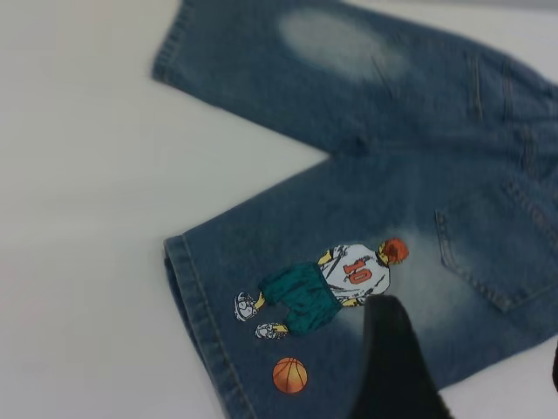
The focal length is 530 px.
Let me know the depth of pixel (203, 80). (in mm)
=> About 582 mm.
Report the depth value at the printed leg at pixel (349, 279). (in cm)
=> Approximately 48.7 cm.
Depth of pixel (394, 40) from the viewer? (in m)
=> It's 0.675 m away.
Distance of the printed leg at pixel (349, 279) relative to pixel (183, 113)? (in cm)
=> The distance is about 24.4 cm.
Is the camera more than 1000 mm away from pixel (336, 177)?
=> nope
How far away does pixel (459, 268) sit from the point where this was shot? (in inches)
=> Pixel (459, 268) sits about 20.2 in away.
